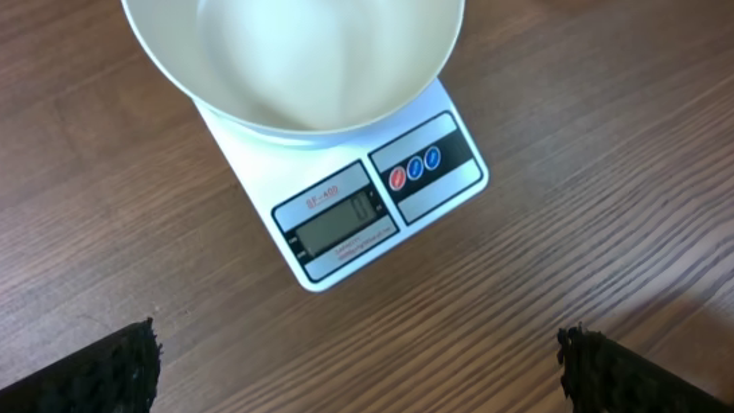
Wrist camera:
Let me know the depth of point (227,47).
25.7 cm
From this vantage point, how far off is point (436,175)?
29.8 cm
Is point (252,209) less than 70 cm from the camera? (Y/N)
Y
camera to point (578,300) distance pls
32.8 cm
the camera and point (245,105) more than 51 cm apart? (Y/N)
N
